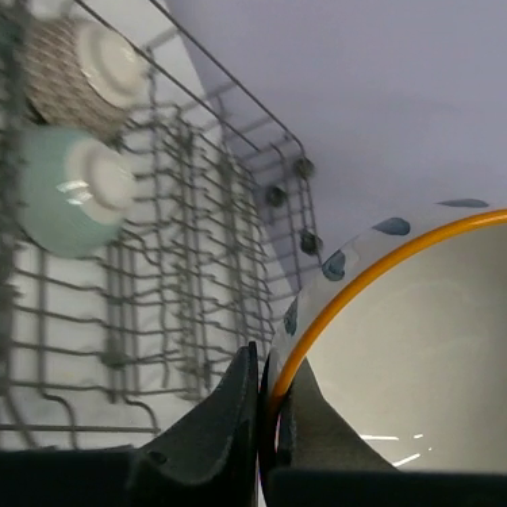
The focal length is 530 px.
Operator: The teal bowl width? No need to be exact. Reply in plain English.
Robot: I'd put it at 0.09m.
Operator: How far is the dish rack at pixel x=92, y=350 from the teal bowl at pixel x=77, y=187? No need to be exact. Reply in plain English.
Robot: 0.14m or so.
